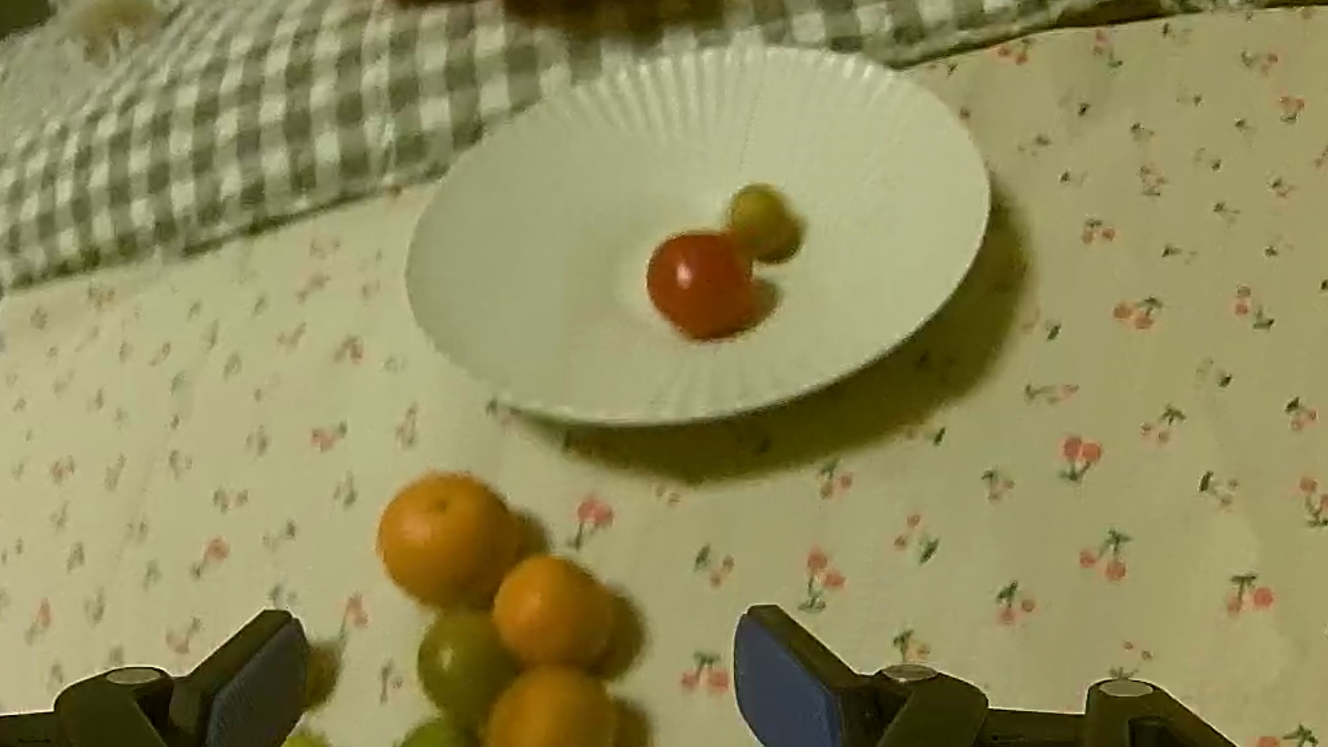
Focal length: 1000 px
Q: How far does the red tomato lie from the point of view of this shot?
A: 0.319 m
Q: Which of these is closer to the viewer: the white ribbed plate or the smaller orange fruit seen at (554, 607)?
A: the smaller orange fruit
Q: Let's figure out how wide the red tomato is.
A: 0.035 m
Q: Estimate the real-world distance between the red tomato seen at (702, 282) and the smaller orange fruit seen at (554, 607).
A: 0.123 m
